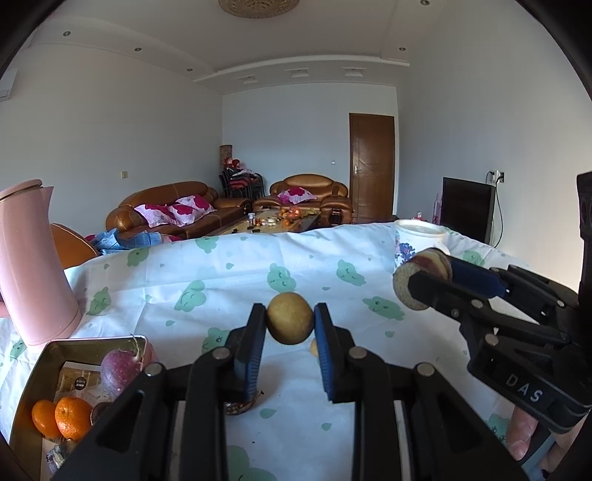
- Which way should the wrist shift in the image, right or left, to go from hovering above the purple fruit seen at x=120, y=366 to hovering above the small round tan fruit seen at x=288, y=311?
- right
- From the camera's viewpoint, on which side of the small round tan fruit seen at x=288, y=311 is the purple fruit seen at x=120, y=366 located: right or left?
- left
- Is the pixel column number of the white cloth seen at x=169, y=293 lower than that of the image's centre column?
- yes
